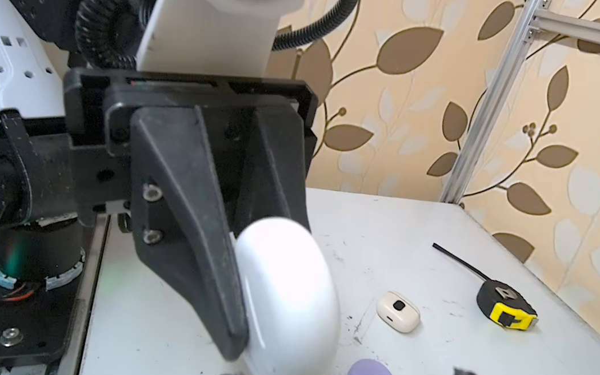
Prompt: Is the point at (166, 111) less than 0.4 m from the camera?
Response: Yep

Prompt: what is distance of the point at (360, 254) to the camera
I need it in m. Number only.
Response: 0.600

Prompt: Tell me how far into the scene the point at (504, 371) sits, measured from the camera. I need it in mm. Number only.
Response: 459

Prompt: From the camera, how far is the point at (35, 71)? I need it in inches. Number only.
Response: 13.3

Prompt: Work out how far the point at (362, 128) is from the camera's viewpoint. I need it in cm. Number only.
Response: 79.0

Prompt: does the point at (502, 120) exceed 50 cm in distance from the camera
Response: Yep

